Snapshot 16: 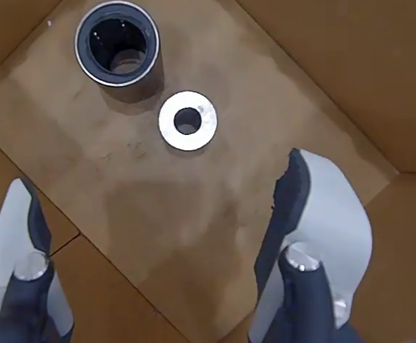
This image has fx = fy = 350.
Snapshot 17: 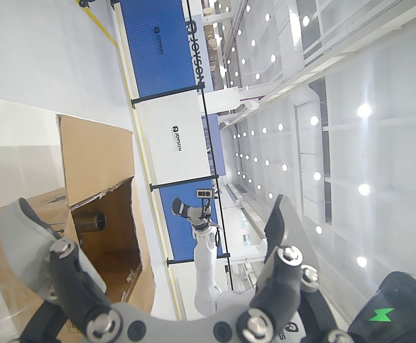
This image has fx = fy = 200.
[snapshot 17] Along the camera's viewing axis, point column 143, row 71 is 3059 mm out.
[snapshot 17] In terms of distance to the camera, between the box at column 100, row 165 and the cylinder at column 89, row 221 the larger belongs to the cylinder.
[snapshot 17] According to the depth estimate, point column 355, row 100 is 4414 mm from the camera.
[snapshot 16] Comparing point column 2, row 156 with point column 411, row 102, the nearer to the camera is point column 411, row 102.
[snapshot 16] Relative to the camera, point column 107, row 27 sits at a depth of 210 mm.
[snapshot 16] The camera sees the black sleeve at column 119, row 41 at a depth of 232 mm.
